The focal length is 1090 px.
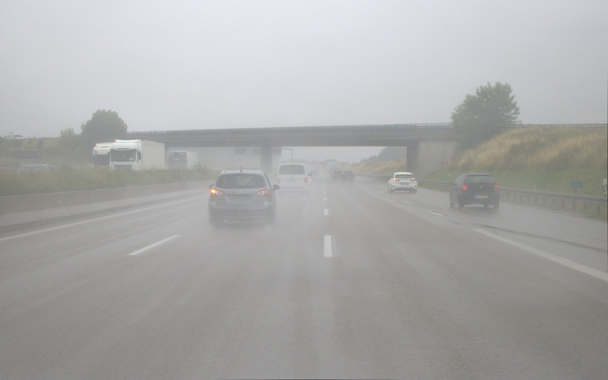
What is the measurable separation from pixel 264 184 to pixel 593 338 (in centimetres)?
1761

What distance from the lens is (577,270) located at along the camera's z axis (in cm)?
1639

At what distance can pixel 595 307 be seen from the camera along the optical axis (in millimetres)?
12092

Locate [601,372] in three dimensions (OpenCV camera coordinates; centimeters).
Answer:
(225, 139, 813)

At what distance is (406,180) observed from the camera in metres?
73.5

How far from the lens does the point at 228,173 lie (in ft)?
88.6

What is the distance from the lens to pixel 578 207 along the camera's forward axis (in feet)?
150

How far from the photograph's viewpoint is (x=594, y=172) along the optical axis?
59157mm

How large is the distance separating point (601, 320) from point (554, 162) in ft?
211

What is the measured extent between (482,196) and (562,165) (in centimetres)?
2822

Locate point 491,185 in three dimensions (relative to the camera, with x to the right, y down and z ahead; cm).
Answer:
(740, -3, 4231)

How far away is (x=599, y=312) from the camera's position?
11479mm

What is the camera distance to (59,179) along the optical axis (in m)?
34.5

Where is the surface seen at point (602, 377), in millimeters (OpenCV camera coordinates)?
(2213, 1397, 7983)

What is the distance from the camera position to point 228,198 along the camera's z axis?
1060 inches
